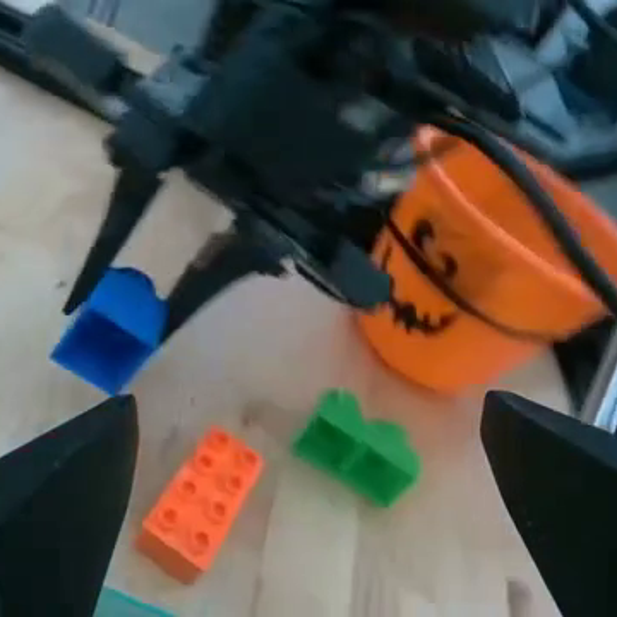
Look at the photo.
Could the gripper sweep through the whole right half of the photo and hit the blue brick located at (108,343)?
=> no
A horizontal line sweeps up the photo from the bottom edge. Which of the green brick located at (357,448) or the blue brick located at (108,343) does it touch first?
=> the green brick
Which would a vertical shutter slit moving right-to-left across the frame expose first, the green brick located at (357,448) or the orange brick located at (189,521)?
=> the green brick
To move the view from the orange brick located at (189,521) over to the green brick located at (357,448), should the frame pan right or left?
=> right
